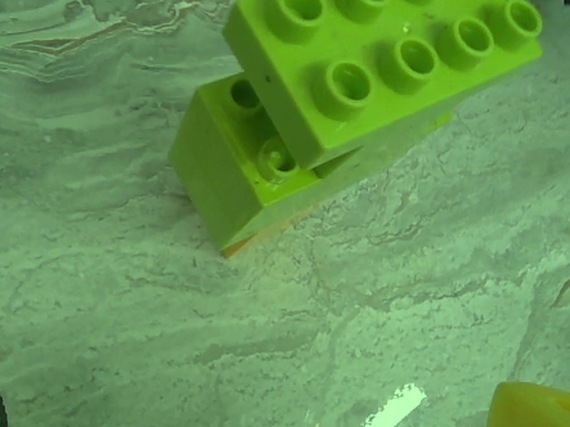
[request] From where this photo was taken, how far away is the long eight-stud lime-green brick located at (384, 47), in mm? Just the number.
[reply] 93
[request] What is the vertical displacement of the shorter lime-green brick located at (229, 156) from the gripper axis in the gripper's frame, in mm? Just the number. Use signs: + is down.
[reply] -36
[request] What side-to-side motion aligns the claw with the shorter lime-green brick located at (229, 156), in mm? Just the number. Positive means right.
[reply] -3
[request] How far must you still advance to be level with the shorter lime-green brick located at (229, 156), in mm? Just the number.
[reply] 40
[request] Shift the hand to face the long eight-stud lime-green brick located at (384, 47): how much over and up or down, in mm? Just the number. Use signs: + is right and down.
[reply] +26, -60
